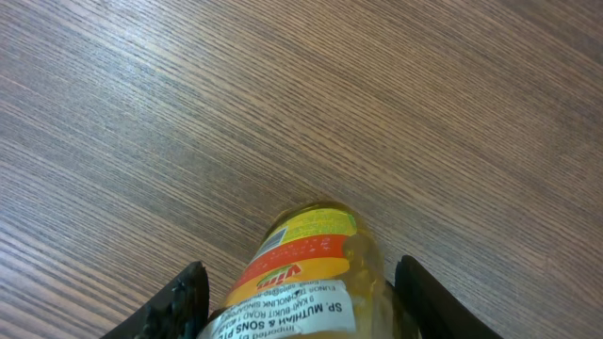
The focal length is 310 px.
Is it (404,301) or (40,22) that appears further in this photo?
(40,22)

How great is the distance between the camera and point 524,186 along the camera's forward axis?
0.207 m

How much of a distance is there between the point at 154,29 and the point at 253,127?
9.0 cm

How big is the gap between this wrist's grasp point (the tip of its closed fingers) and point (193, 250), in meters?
0.117

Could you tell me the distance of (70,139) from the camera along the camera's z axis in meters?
0.188

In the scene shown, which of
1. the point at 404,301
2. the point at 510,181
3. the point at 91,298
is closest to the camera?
the point at 404,301

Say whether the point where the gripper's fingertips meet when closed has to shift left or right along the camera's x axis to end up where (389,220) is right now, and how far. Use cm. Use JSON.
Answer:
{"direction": "right", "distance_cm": 5.8}

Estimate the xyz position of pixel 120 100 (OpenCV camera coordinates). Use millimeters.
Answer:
(-114, -44, 191)

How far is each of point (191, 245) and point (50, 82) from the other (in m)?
0.134

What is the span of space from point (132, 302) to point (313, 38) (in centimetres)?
20.3

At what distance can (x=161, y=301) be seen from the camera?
0.069m

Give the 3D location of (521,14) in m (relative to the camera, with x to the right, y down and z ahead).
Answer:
(0.154, -0.109, 0.212)

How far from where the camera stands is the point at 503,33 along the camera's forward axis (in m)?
0.211

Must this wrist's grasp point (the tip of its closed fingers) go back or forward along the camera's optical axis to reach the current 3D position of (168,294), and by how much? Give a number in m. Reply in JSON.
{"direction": "back", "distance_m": 0.023}

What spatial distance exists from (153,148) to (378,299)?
0.542 feet

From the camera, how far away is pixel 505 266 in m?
0.204

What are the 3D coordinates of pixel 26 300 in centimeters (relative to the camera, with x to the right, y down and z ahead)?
(-16.6, 7.9, 18.3)

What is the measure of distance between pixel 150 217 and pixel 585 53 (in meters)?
0.317

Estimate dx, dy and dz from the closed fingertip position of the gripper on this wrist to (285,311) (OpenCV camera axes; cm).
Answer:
(-0.3, -0.1, -2.4)

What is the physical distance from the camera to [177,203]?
19.1 centimetres

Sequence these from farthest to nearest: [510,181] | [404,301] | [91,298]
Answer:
[510,181] → [91,298] → [404,301]

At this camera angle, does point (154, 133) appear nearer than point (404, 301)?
No

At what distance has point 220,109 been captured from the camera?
0.195m

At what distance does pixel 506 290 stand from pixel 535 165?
0.088 meters

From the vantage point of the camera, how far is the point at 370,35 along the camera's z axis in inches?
8.03

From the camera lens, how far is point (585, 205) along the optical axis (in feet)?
0.689

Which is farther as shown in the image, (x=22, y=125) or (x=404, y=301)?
(x=22, y=125)
